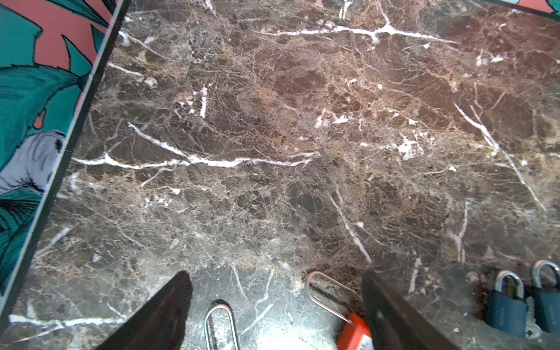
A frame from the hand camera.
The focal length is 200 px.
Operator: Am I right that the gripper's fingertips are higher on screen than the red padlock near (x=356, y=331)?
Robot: Yes.
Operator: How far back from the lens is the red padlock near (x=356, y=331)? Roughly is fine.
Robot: About 20 centimeters from the camera.
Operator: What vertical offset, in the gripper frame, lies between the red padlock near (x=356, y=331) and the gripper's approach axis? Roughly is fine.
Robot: Jog 14 centimeters down.
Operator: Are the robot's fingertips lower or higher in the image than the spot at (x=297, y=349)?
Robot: In the image, the robot's fingertips appear higher than the spot at (x=297, y=349).
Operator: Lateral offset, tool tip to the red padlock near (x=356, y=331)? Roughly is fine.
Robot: I'd say 9 centimeters right.
